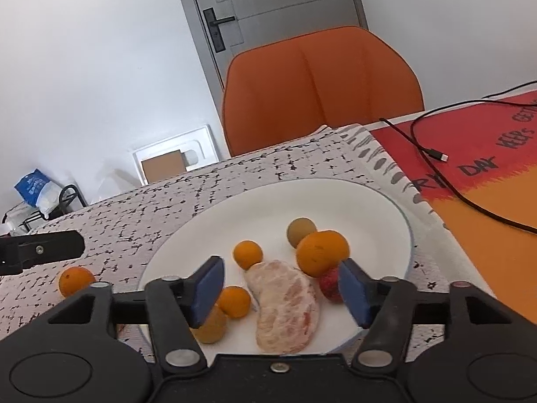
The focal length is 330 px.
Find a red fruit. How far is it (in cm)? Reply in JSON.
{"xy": [327, 280], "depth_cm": 20.5}
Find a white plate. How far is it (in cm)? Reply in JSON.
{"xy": [376, 231], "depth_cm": 23.5}
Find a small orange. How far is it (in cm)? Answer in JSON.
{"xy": [73, 278], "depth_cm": 27.7}
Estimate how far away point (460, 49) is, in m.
0.863
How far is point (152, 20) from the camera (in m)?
1.446
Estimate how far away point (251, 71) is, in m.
0.733
